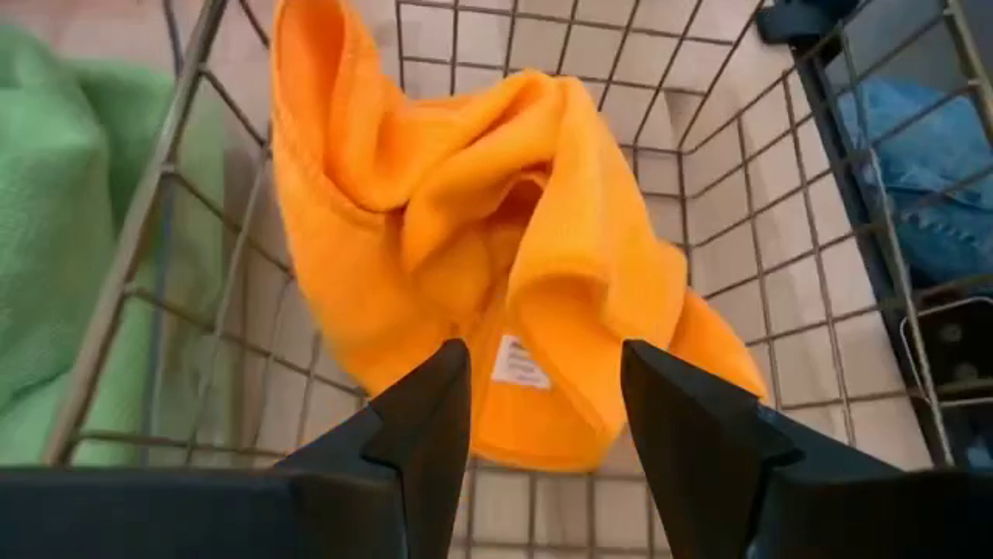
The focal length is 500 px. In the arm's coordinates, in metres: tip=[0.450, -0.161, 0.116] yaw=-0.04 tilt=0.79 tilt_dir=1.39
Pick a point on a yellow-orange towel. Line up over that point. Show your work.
Yellow-orange towel: pixel (464, 233)
Where the gripper would land: (491, 440)
Gap right in the picture ≈ -0.015 m
Gap up in the picture ≈ 0.075 m
Picture right, in the arm's axes = (cos(yaw), sin(yaw)) = (cos(-0.04), sin(-0.04)) = (0.999, -0.040)
Picture up, in the arm's axes = (-sin(yaw), cos(yaw)) = (0.040, 0.999)
Move = gap right × picture right + gap up × picture up = -0.015 × (0.999, -0.040) + 0.075 × (0.040, 0.999) = (-0.012, 0.076) m
Goal = tip + move = (0.450, -0.161) + (-0.012, 0.076) = (0.438, -0.085) m
Distance to move = √((-0.012)² + 0.076²) = 0.077 m
Already lined up (within 0.02 m)? 0.077 ≥ 0.02, so no
